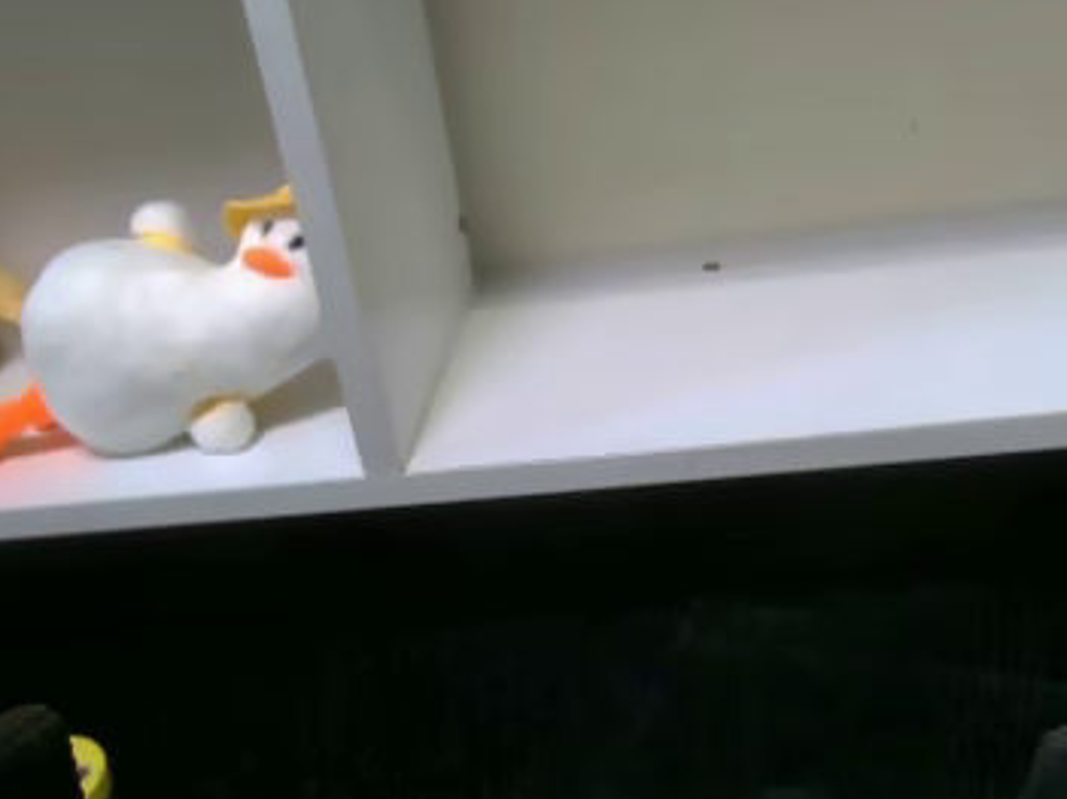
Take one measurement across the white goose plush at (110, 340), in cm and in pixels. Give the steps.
Physical span ≈ 7.5 cm
Edge pixels: (99, 241), (123, 455)
Span in the image = sqrt((123 - 99)^2 + (455 - 241)^2) = 215 px
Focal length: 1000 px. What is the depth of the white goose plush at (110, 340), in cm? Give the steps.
Distance = focal length * physical span / span in the image = 1000 * 7.5 / 215 = 34.9 cm
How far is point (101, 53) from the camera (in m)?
0.427
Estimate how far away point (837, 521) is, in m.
0.412
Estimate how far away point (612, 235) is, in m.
0.458
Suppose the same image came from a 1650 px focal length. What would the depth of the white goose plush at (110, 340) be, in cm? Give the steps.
Distance = focal length * physical span / span in the image = 1650 * 7.5 / 215 = 57.6 cm
